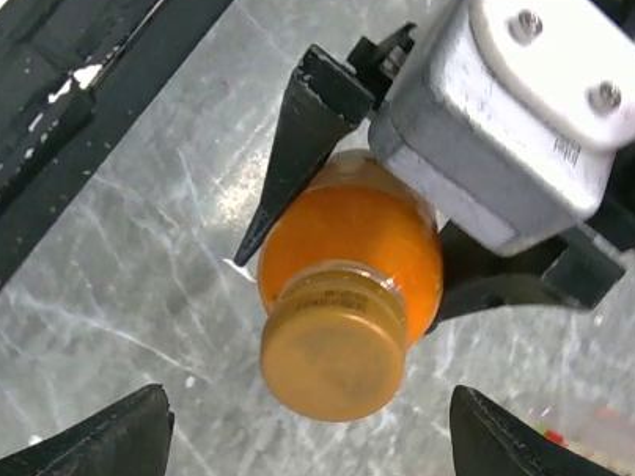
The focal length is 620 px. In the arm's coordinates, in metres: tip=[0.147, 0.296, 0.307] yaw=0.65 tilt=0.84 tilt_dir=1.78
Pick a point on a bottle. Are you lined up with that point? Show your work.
Bottle: at (351, 261)
Going straight down, the gripper lands at: (276, 383)
Offset right in the picture ≈ 0.026 m
Offset up in the picture ≈ 0.031 m
Picture right, in the arm's axes = (cos(yaw), sin(yaw)) = (cos(0.65), sin(0.65)) = (0.796, 0.605)
Picture up, in the arm's axes = (-sin(yaw), cos(yaw)) = (-0.605, 0.796)
Move = offset right × picture right + offset up × picture up = 0.026 × (0.796, 0.605) + 0.031 × (-0.605, 0.796) = (0.002, 0.040) m
New position = tip + move = (0.147, 0.296) + (0.002, 0.040) = (0.149, 0.336) m
Distance to move = √(0.002² + 0.040²) = 0.040 m
Lined up (within 0.02 m)? 0.040 ≥ 0.02, so no
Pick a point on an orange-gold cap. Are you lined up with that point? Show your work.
Orange-gold cap: at (337, 329)
Going straight down, the gripper lands at: (276, 383)
Offset right in the picture ≈ 0.011 m
Offset up in the picture ≈ 0.016 m
Picture right, in the arm's axes = (cos(yaw), sin(yaw)) = (cos(0.65), sin(0.65)) = (0.796, 0.605)
Picture up, in the arm's axes = (-sin(yaw), cos(yaw)) = (-0.605, 0.796)
Move = offset right × picture right + offset up × picture up = 0.011 × (0.796, 0.605) + 0.016 × (-0.605, 0.796) = (-0.001, 0.019) m
New position = tip + move = (0.147, 0.296) + (-0.001, 0.019) = (0.146, 0.315) m
Distance to move = √((-0.001)² + 0.019²) = 0.019 m
Lined up (within 0.02 m)? 0.019 < 0.02, so yes
